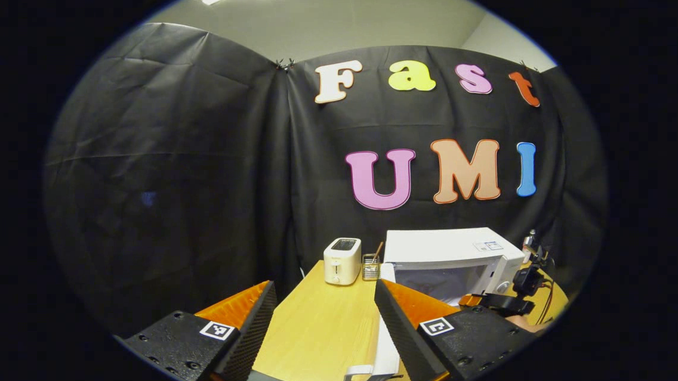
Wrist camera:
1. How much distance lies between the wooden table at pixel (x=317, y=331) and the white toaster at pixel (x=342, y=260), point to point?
roughly 29.0cm
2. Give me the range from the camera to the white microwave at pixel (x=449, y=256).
roughly 37.7cm
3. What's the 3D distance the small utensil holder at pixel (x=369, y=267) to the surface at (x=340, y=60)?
roughly 117.6cm
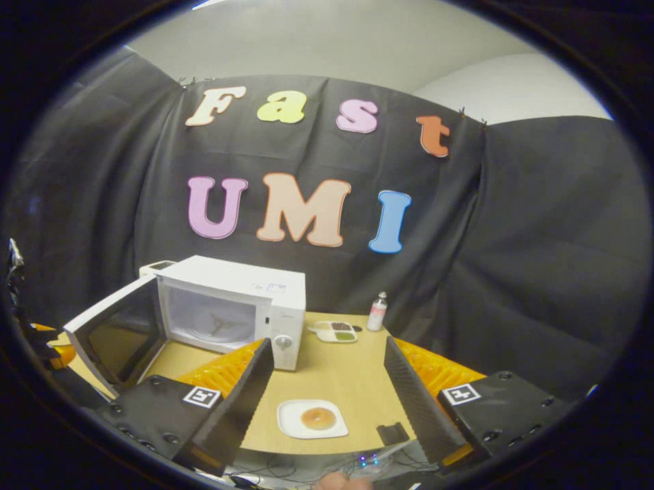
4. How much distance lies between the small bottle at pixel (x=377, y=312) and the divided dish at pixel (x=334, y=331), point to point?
roughly 20.3cm
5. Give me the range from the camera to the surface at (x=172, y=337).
roughly 48.3cm
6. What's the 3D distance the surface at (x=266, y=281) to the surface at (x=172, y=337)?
roughly 37.9cm
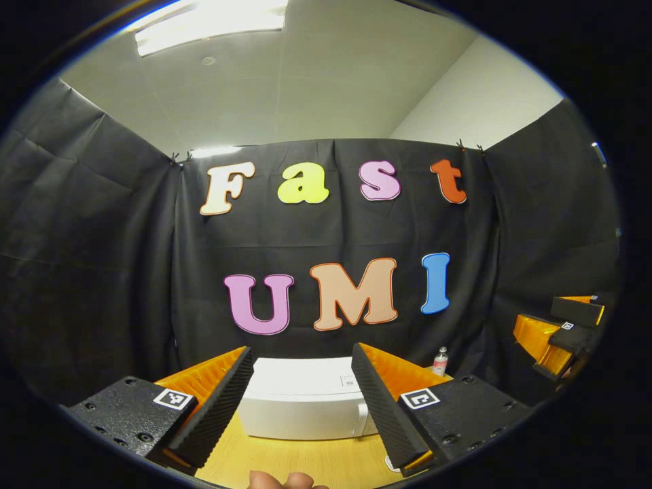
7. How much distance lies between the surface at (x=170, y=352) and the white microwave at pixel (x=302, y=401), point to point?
roughly 72.6cm
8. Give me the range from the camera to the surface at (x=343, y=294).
roughly 79.1cm
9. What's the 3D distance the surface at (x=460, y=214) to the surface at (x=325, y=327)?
roughly 79.4cm
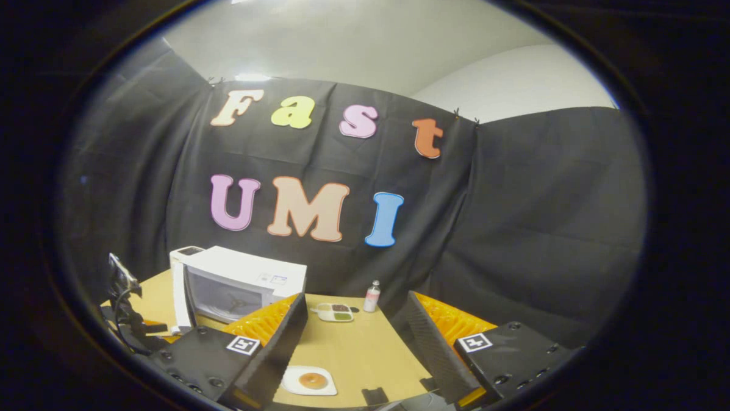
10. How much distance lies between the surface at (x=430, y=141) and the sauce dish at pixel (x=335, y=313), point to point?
roughly 110.6cm
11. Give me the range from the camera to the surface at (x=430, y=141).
roughly 101.0cm
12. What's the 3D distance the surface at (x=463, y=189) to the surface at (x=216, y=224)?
roughly 138.6cm
